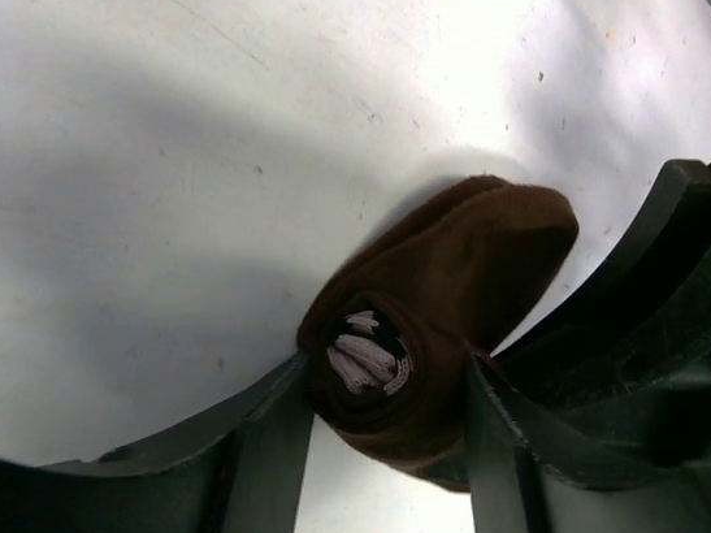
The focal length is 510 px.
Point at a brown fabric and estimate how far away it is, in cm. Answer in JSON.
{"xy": [462, 269], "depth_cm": 16.3}
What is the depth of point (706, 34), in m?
0.253
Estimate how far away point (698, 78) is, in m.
0.265
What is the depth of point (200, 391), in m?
0.132
